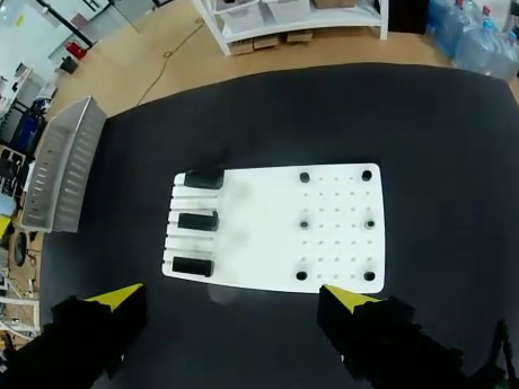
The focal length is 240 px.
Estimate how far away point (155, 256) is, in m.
0.35
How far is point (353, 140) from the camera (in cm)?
28.8
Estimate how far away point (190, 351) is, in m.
0.29
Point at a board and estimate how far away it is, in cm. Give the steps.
Location: (267, 239)
Edges: (272, 167), (274, 290)
Apparent size = √((274 − 272)² + (290 − 167)²) = 123 px
Physical size ≈ 15.7 cm
Distance = focal length × physical size ÷ apparent size = 240 × 15.7 ÷ 123 = 30.6 cm
